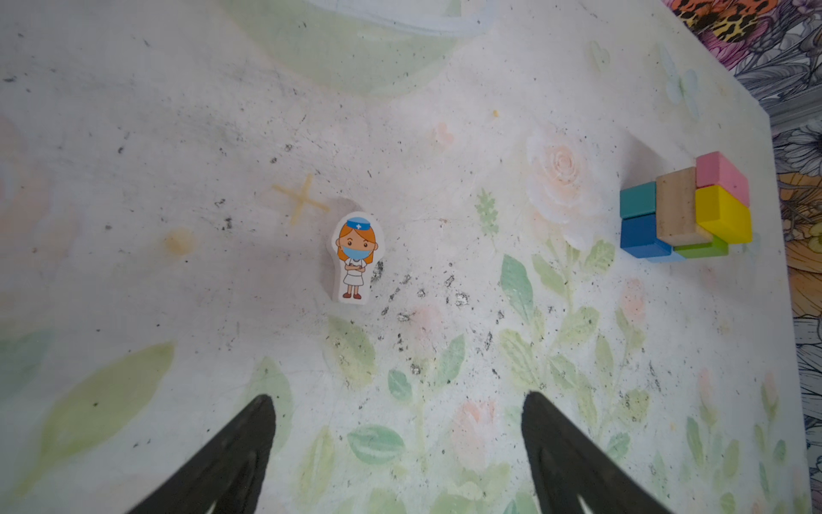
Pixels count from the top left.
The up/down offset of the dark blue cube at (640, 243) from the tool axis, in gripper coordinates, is 4 cm down.
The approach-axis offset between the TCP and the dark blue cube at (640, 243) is 19 cm.
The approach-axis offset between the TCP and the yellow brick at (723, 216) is 16 cm.
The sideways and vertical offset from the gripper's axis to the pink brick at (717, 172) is 27 cm to the right and 3 cm up.
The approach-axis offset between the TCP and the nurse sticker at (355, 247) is 9 cm.
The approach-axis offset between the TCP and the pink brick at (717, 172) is 18 cm.
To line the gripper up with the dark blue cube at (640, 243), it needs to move 24 cm to the right.
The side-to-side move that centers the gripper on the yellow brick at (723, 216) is 27 cm to the right.
